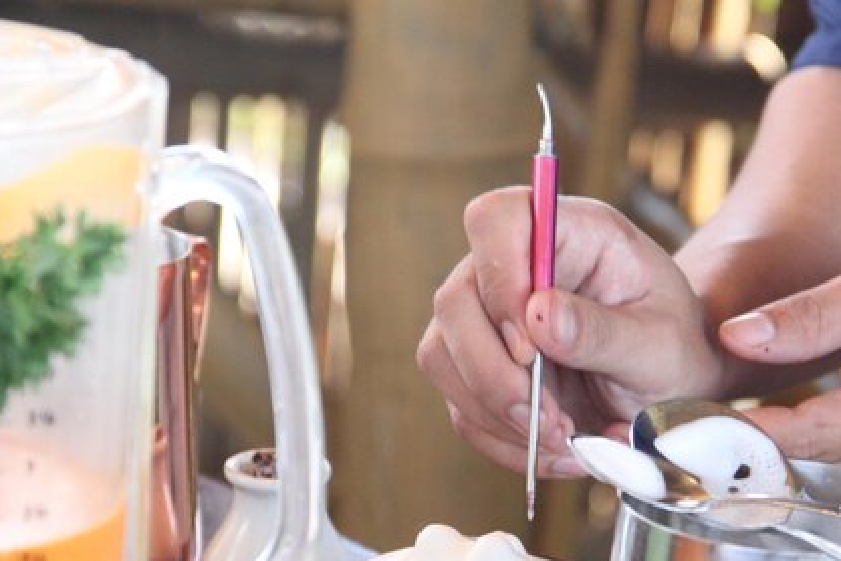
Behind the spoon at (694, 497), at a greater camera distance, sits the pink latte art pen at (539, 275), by 20.7cm.
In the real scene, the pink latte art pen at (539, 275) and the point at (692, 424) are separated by 17.3cm, point to point.
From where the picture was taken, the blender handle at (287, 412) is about 78.1cm away.
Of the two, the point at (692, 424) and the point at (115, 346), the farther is the point at (692, 424).
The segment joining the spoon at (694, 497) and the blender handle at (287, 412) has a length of 12.1cm.
